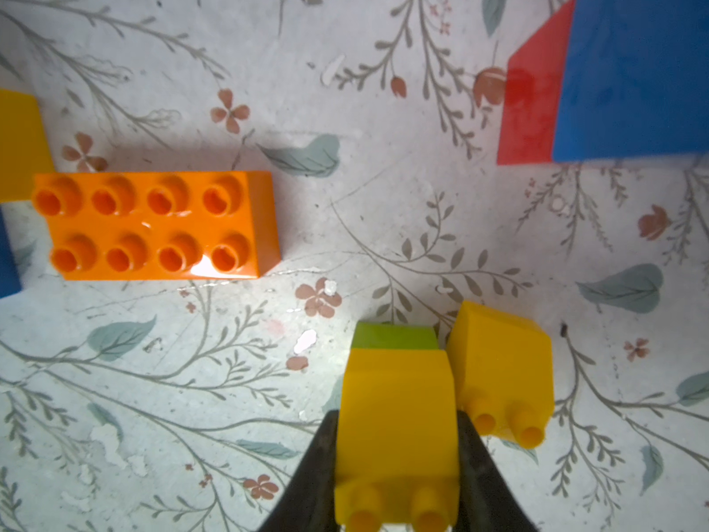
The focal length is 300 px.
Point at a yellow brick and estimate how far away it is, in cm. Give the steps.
Position in the image: (398, 440)
Endpoints: (337, 440), (457, 440)
Size in pixels = 457 - 337 = 120 px
Real size ≈ 3.1 cm
Distance = focal length × real size / size in pixels = 300 × 3.1 / 120 = 7.8 cm
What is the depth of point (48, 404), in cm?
12.9
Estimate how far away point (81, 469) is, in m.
0.14
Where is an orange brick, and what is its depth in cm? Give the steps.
Position in the image: (144, 226)
Endpoints: (155, 172), (156, 279)
Size in pixels = √((156 - 155)² + (279 - 172)²) = 107 px
Real size ≈ 3.1 cm
Distance = focal length × real size / size in pixels = 300 × 3.1 / 107 = 8.7 cm
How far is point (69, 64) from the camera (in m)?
0.10
